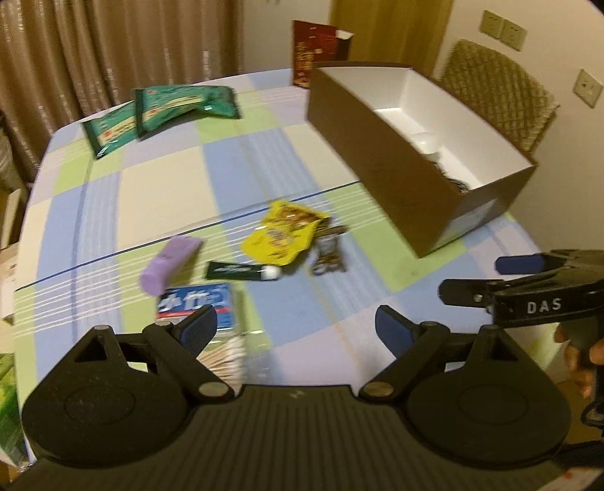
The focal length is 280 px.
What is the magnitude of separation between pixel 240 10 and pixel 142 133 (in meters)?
1.129

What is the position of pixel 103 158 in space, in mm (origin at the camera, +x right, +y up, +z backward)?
(-352, 149, -409)

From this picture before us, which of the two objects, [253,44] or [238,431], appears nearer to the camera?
[238,431]

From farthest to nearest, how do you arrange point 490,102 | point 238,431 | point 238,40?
point 238,40, point 490,102, point 238,431

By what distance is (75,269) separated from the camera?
0.934 ft

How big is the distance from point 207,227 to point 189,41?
1.295 metres

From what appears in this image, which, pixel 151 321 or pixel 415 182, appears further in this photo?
pixel 415 182

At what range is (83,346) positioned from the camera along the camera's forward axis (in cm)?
6.8

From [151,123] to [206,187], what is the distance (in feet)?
0.662

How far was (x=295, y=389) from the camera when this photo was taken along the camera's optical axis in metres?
0.060

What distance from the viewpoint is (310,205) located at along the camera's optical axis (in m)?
0.375

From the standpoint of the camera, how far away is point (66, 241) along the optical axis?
1.005 feet

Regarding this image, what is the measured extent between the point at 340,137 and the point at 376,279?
22.9 centimetres

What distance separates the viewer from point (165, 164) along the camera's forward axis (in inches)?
15.95

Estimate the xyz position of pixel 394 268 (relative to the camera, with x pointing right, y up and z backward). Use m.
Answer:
(0.117, -0.033, -0.323)

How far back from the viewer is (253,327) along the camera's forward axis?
0.889 feet

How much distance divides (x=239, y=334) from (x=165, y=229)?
0.579 feet

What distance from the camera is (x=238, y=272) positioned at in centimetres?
29.8

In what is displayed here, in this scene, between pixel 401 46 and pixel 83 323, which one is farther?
pixel 401 46

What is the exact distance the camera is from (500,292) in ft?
0.438

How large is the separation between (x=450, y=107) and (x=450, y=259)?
309 millimetres

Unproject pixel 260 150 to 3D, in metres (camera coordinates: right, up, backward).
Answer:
(-0.059, 0.144, -0.435)

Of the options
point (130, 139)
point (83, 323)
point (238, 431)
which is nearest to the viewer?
point (238, 431)
